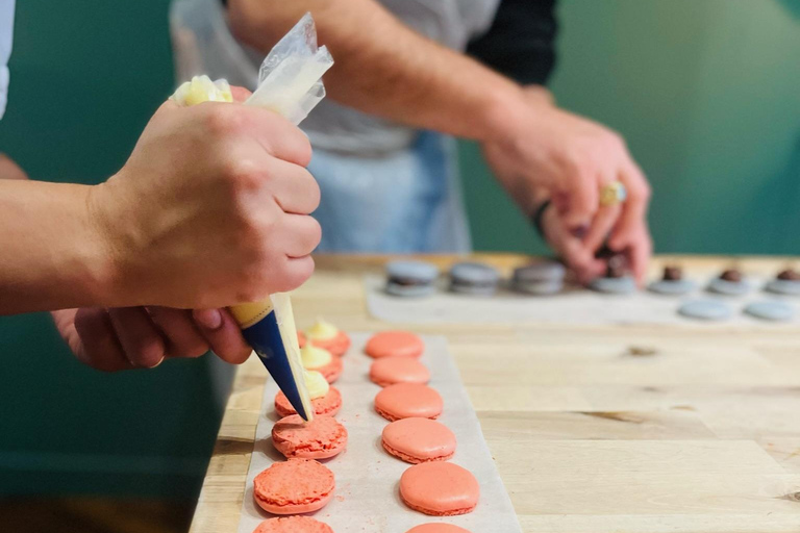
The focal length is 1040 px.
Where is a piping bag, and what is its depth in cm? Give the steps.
Position in the image: (293, 104)
Opposite edges: (277, 45), (305, 420)
Apparent size = √((305 − 277)² + (420 − 45)²) = 376 px
Real size ≈ 20.2 cm
Distance from the camera = focal length × real size / apparent size = 1040 × 20.2 / 376 = 55.9 cm
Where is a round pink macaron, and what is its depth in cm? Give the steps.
Position in the image: (440, 489)
Opposite edges: (400, 483), (479, 495)
Apparent size = √((479 − 400)² + (495 − 483)²) = 80 px
Real size ≈ 4.4 cm
Distance from the camera = focal length × real size / apparent size = 1040 × 4.4 / 80 = 57.2 cm
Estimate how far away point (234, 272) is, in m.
0.542
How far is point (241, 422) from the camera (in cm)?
63.3
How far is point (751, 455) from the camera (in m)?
0.625
